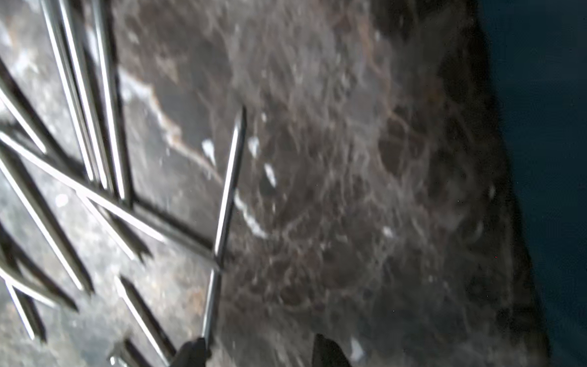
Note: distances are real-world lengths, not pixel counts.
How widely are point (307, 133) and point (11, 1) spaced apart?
86 mm

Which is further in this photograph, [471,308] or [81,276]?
[471,308]

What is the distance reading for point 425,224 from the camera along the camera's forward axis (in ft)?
0.370

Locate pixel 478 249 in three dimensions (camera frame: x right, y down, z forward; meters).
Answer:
(0.059, 0.019, 0.118)

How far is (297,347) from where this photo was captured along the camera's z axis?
11.7 centimetres

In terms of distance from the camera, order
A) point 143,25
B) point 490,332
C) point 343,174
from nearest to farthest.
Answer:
point 143,25, point 343,174, point 490,332

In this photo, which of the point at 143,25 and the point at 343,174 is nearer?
the point at 143,25

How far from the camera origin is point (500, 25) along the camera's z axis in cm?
8.6

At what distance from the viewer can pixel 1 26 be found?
77 millimetres

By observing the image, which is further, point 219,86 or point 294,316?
point 294,316

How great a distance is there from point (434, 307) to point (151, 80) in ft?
0.370

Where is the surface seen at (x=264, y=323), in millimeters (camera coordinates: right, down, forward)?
(-10, 43, 113)

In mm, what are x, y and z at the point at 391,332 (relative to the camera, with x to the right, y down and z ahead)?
(32, 47, 122)

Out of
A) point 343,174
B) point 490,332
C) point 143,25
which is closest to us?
point 143,25

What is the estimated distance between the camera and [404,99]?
0.101m

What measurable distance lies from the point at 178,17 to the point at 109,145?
0.127 ft

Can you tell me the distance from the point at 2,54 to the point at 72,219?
0.152 feet

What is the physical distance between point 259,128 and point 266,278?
45 mm

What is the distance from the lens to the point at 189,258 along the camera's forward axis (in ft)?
0.338

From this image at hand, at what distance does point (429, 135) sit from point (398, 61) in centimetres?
2.3

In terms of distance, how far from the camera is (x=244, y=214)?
102 millimetres

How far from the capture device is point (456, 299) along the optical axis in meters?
0.122

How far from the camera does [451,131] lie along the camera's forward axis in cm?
10.6
